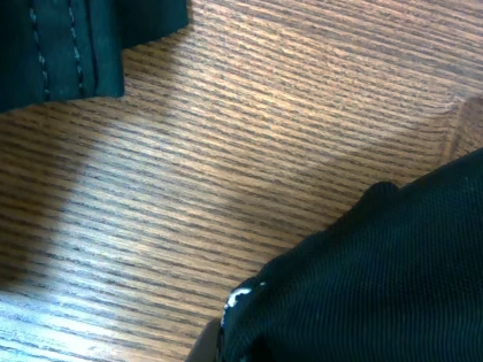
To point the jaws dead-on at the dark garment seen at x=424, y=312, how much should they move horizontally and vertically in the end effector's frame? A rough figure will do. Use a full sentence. Aligning the claw with the dark garment seen at x=424, y=312 in the gripper's frame takes 51mm to the right and 4mm up.
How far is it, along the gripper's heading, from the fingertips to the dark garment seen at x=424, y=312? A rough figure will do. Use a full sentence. Along where the gripper points, the separation between its tips and the dark garment seen at x=424, y=312 is 5mm.
